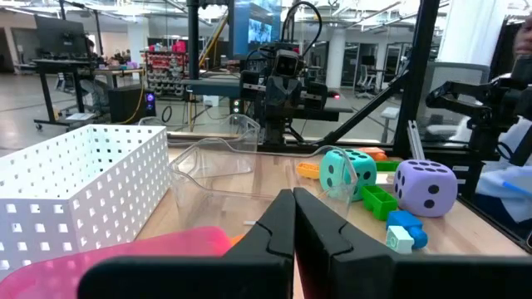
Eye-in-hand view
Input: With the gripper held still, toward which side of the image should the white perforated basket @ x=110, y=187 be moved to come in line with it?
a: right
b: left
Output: a
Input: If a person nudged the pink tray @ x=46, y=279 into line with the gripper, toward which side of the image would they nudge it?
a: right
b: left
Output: a
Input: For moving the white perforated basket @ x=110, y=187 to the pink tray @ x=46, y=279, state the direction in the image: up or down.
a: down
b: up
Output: a
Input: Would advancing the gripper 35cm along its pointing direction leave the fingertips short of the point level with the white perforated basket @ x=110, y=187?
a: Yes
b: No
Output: b
